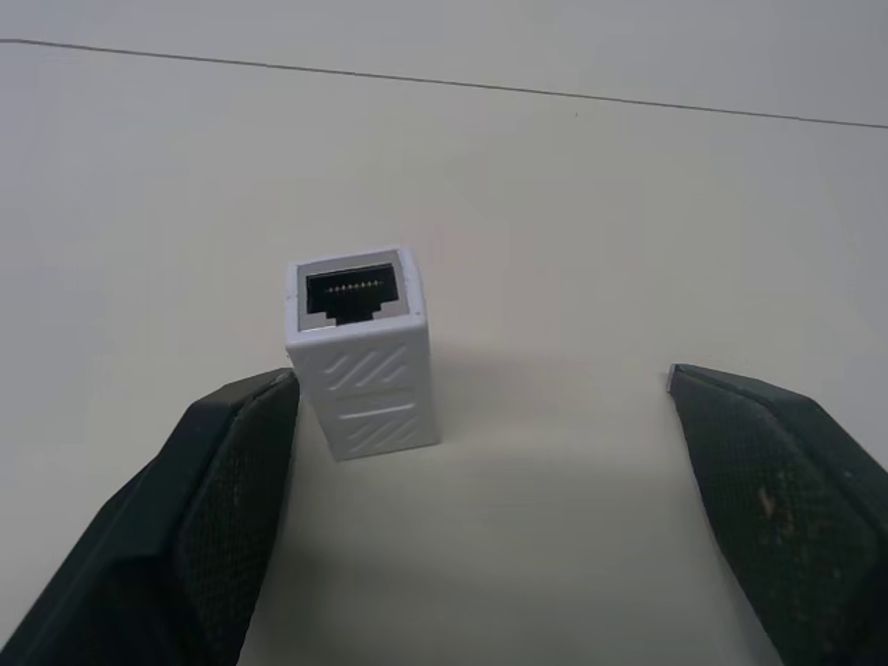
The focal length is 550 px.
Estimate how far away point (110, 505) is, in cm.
6.0
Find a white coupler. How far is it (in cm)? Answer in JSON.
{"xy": [360, 353], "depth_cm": 8.4}
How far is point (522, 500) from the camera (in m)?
0.097
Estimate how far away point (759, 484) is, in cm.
7.2
